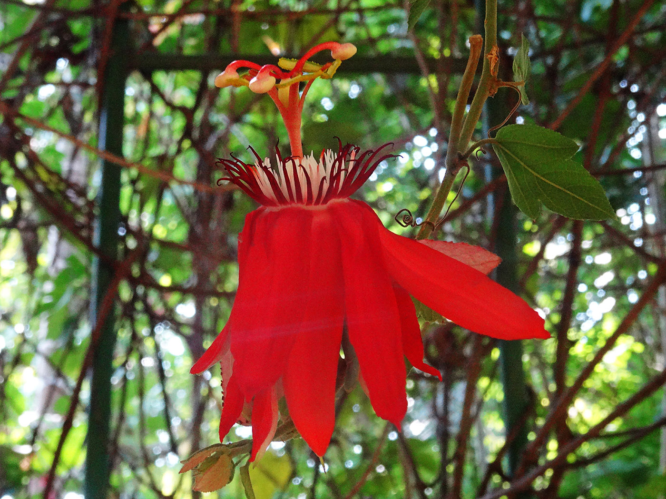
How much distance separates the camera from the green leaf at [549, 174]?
About 226 mm.

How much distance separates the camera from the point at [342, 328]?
About 193 mm.

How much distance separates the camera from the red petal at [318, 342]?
About 192 mm.

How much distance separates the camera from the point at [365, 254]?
About 198 mm.

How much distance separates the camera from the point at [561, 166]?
About 225 mm.

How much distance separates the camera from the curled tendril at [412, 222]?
About 232 mm.

